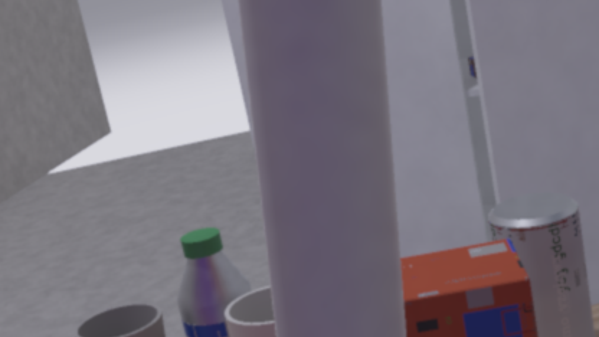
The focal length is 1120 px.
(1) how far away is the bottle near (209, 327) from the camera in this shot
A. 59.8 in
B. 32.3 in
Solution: B
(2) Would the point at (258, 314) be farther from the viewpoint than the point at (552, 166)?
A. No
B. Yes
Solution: A
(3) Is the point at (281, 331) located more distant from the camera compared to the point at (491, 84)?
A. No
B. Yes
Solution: A
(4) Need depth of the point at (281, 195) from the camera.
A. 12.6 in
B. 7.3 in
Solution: A
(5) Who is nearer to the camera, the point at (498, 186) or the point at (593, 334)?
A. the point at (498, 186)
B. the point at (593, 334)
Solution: B
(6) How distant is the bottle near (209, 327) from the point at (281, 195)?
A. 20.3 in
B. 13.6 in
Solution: A
